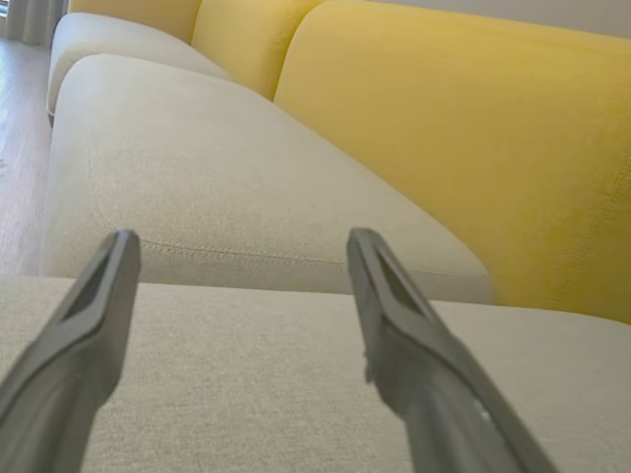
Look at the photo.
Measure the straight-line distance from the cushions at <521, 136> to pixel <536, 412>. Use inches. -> ~21.4 inches
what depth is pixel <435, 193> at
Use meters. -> ~0.951 meters
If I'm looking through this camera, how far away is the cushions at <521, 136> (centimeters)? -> ~81.4 centimeters
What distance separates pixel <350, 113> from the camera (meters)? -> ~1.227 meters
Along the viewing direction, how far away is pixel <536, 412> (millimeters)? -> ~361 millimeters
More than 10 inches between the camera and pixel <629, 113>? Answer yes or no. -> yes
